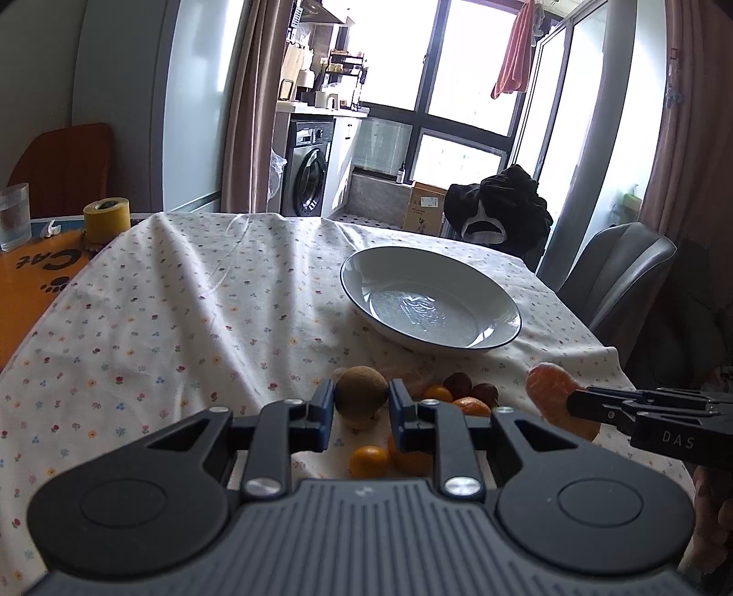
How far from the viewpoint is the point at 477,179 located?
106.06 inches

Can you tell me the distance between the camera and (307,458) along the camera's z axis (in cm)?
21.0

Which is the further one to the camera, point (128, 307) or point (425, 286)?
point (425, 286)

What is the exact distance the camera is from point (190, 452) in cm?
6.6

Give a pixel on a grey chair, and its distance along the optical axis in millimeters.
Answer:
(619, 271), 953 millimeters

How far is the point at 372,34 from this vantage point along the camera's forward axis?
2.214 m

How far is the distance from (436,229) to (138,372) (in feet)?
8.007

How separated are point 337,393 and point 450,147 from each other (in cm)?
291.9

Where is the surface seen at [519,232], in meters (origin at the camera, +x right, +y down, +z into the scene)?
(0.601, -0.280, 1.183)

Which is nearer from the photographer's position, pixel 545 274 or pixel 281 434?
pixel 281 434

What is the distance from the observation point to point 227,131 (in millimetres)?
1045

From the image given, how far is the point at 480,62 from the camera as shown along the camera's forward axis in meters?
2.094

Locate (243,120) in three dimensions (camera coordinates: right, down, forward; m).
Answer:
(-0.429, -0.669, 1.051)

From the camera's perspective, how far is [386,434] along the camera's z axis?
0.786ft

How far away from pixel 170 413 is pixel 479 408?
0.225m

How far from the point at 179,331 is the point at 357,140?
2.796 metres

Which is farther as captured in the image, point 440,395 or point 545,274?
point 545,274

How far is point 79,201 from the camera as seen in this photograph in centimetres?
71.3
